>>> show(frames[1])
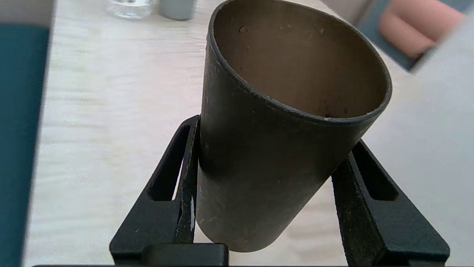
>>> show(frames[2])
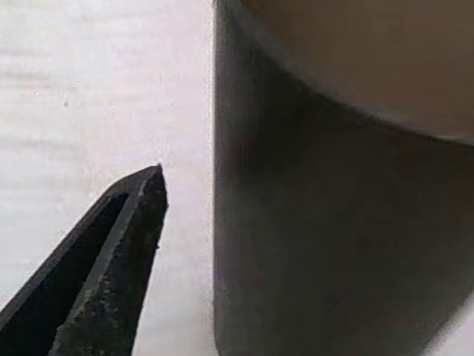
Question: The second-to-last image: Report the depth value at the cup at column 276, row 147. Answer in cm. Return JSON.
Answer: {"answer_cm": 8.4}

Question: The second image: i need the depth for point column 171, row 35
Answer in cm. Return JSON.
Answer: {"answer_cm": 27.9}

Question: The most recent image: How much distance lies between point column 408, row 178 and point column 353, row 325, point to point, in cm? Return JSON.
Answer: {"answer_cm": 4.5}

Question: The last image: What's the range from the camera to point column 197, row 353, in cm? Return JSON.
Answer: {"answer_cm": 17.4}

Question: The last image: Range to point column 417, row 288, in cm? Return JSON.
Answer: {"answer_cm": 11.6}

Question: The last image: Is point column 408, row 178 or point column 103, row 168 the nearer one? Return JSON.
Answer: {"answer": "point column 408, row 178"}

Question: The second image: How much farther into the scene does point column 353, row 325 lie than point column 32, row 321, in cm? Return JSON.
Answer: {"answer_cm": 3.5}

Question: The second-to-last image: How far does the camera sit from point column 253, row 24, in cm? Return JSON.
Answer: {"answer_cm": 12.4}

